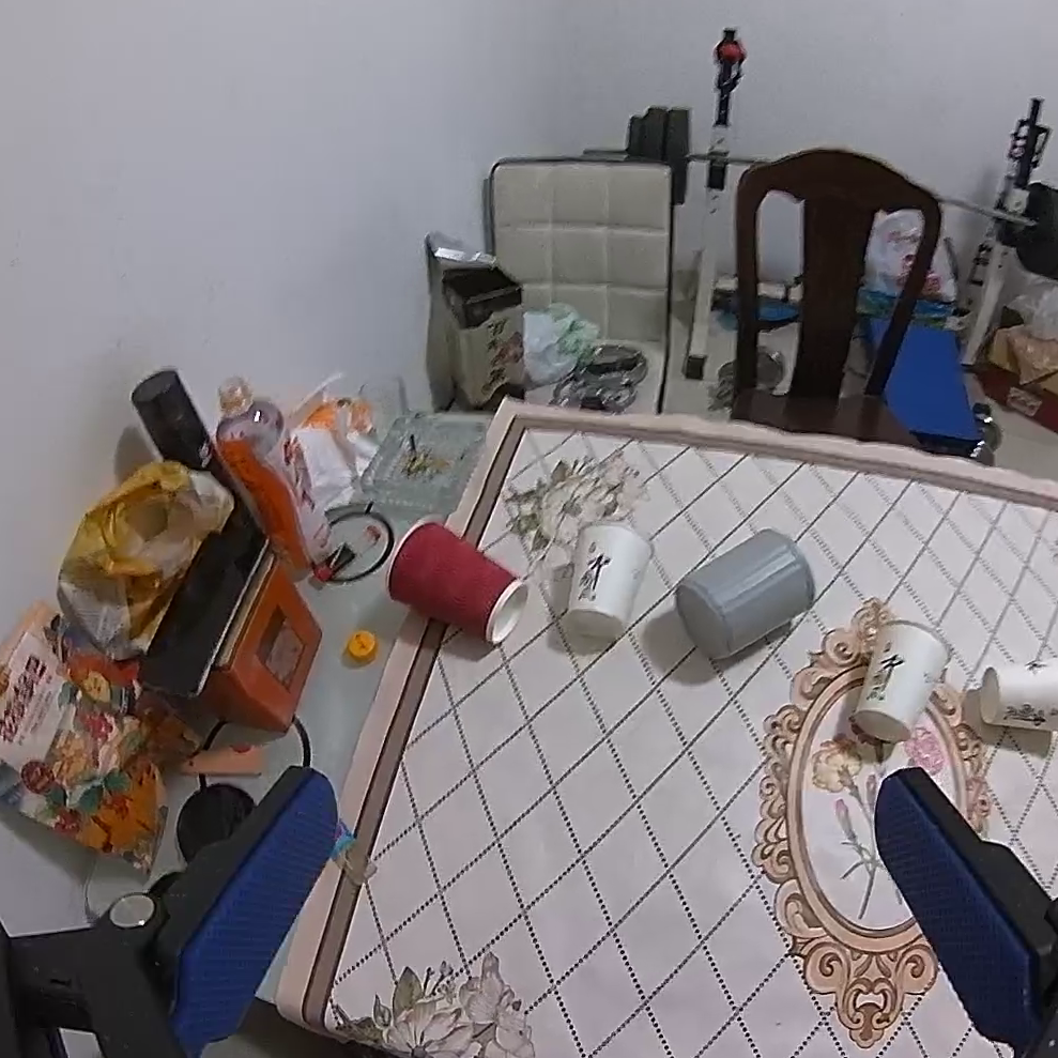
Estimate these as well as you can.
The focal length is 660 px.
> To get the grey cup near (759, 584) out of the picture by the shortest sideways route, do I slide it right or left?
(A) left
(B) right
B
> Between the claim that the small white cup near (610, 555) is further left than the white paper cup near (907, 662) and the claim that the white paper cup near (907, 662) is further left than the small white cup near (610, 555), which is correct, the first claim or the second claim?
(A) the second claim
(B) the first claim
B
